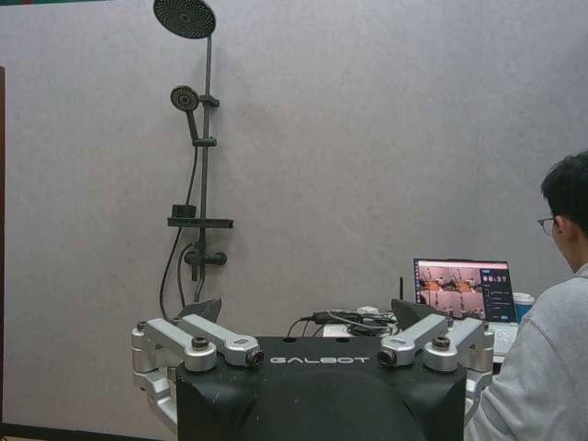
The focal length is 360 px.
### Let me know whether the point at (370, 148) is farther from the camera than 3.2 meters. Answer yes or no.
no

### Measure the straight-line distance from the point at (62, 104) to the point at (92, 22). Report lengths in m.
0.43 meters

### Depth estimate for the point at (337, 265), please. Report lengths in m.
1.60 meters

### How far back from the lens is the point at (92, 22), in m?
1.76 meters

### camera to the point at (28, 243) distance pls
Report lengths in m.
1.81 meters

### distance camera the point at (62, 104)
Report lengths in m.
1.78 meters

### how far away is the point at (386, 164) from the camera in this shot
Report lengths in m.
1.57 meters

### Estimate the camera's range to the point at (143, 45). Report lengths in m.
1.72 meters

